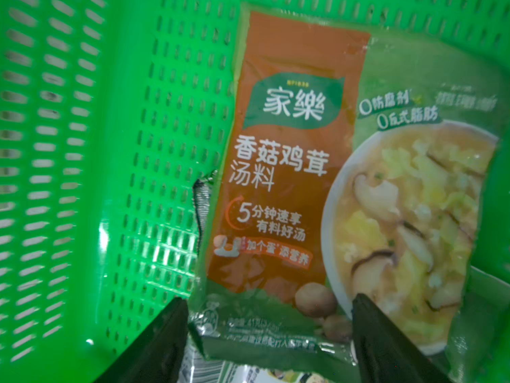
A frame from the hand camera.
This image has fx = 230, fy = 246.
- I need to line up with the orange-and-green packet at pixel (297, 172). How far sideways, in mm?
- 14 mm to the right
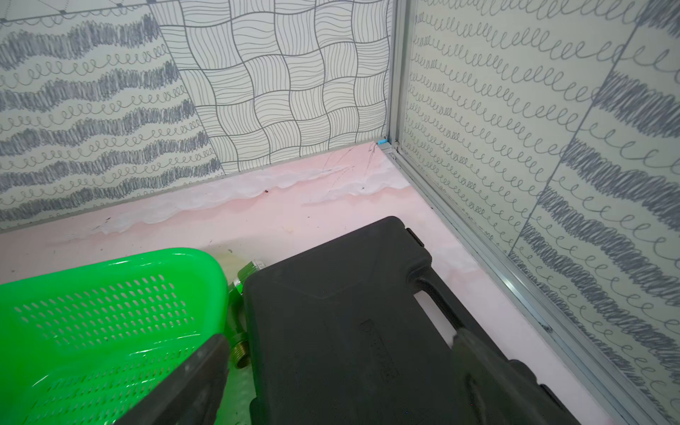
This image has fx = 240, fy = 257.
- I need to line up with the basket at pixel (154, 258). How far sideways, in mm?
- 171 mm to the left
